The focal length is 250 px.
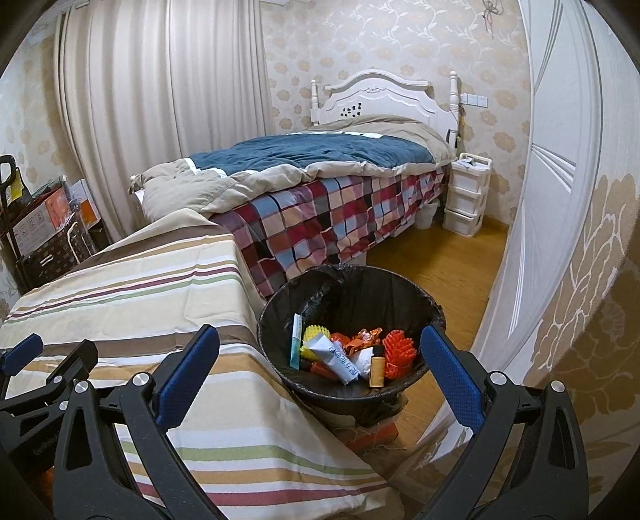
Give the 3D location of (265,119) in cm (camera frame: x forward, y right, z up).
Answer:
(228.8, -58.7, 147.5)

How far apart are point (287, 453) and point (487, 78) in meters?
2.244

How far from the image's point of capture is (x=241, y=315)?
0.275m

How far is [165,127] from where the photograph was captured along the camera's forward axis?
1.545 metres

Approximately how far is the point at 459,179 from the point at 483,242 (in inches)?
19.52

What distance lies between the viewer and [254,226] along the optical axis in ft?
2.100

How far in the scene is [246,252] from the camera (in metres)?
0.643

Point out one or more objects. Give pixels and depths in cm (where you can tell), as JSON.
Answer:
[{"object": "black bin", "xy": [352, 315], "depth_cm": 45.8}, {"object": "trash", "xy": [349, 349]}]

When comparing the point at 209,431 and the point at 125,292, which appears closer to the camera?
the point at 209,431

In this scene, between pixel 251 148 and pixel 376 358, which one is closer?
pixel 376 358

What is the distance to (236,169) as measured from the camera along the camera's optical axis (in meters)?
0.780

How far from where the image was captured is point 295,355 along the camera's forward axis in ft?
1.195

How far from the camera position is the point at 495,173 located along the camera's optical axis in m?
1.513

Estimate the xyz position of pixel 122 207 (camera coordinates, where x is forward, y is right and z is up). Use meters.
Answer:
(1.511, -1.629, 0.419)

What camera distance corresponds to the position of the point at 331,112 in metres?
2.277

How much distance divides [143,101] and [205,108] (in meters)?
0.608

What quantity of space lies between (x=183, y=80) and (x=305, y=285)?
86.07 inches

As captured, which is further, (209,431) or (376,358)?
(376,358)
